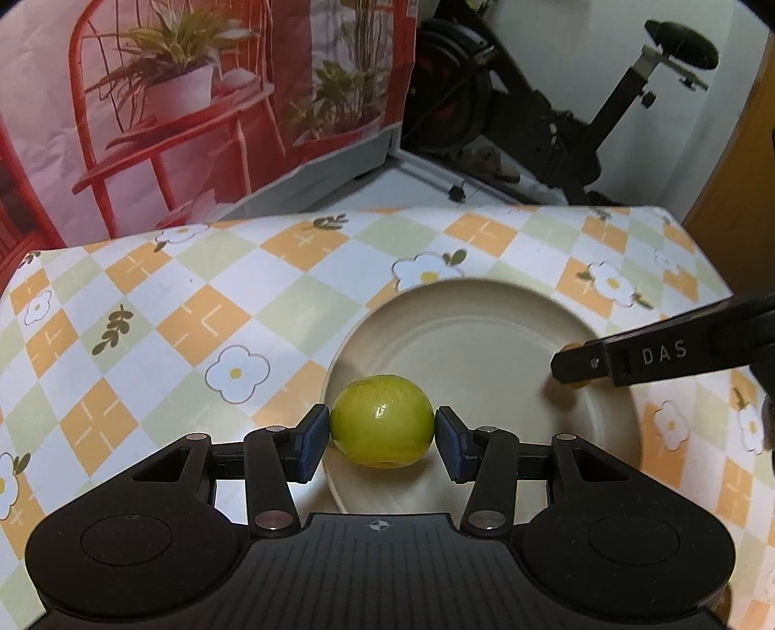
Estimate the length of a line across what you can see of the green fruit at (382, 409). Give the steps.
Physical size: about 4.0 cm
Edges: (382, 375), (382, 467)
Size in pixels = 467 - 375 = 92 px
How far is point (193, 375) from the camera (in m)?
0.214
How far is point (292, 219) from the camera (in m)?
0.319
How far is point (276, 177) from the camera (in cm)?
81.6
